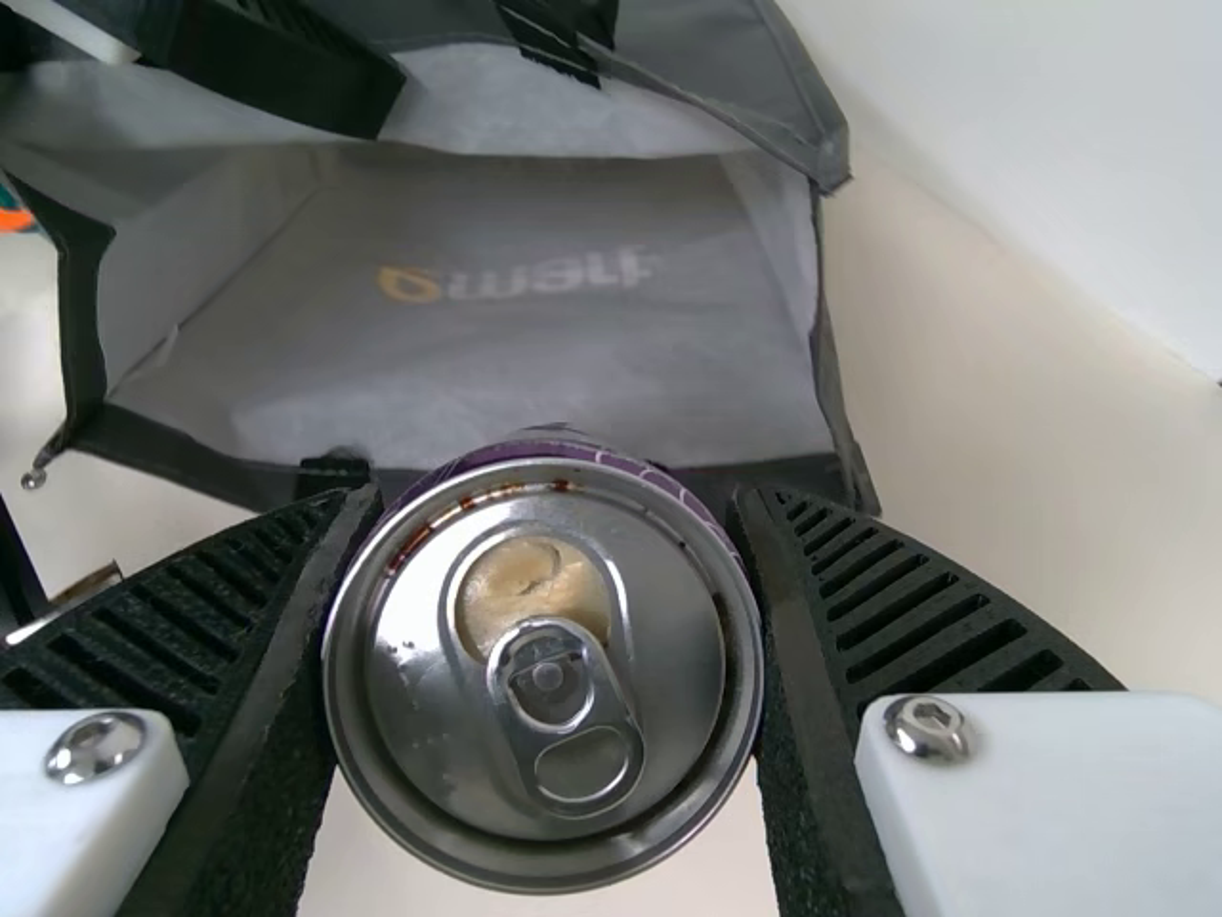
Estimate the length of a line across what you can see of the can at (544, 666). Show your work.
True span ≈ 5.5 cm
Edges: (345, 580), (748, 754)
Apparent span = √((748 − 345)² + (754 − 580)²) = 439 px
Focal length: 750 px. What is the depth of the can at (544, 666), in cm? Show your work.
Distance = focal length × true span / apparent span = 750 × 5.5 / 439 = 9.4 cm
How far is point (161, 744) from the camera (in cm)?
6.3
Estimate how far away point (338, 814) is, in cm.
35.5
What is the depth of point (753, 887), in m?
0.333
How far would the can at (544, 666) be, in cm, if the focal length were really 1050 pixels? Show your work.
Distance = focal length × true span / apparent span = 1050 × 5.5 / 439 = 13.2 cm
